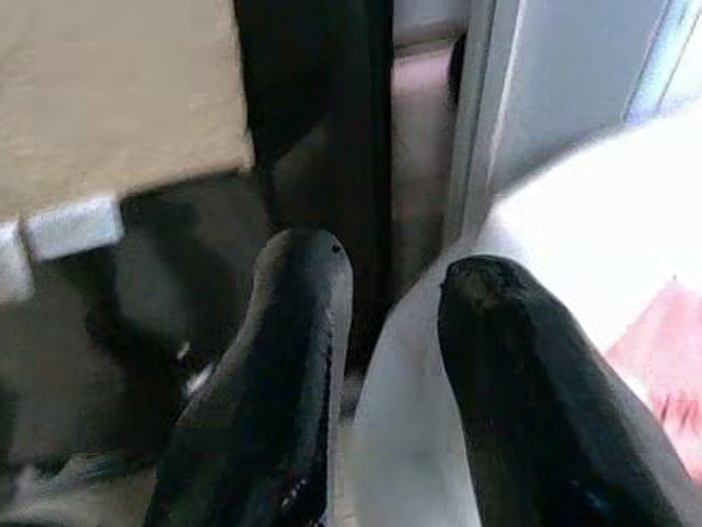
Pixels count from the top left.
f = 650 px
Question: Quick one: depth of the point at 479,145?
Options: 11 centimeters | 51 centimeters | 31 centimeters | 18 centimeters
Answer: 51 centimeters

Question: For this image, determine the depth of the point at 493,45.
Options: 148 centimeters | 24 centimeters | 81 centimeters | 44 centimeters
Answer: 44 centimeters

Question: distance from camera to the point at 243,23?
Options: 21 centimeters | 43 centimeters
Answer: 43 centimeters

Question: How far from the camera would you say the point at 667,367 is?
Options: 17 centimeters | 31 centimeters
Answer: 31 centimeters

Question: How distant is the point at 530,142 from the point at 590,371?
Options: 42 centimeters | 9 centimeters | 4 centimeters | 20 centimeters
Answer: 42 centimeters

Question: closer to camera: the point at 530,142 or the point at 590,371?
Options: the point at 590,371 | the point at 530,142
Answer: the point at 590,371

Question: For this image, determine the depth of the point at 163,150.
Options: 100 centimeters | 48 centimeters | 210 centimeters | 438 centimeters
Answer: 48 centimeters

